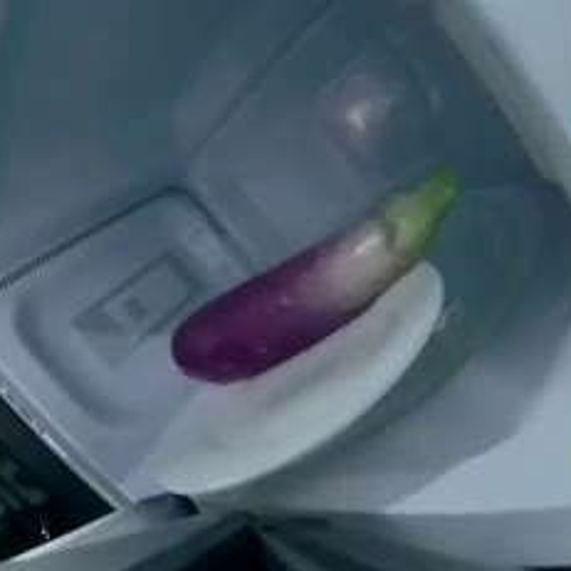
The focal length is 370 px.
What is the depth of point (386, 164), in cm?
27.8
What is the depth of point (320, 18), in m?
0.217
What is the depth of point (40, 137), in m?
0.144
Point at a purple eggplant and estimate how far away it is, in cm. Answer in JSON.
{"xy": [307, 290], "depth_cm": 16.5}
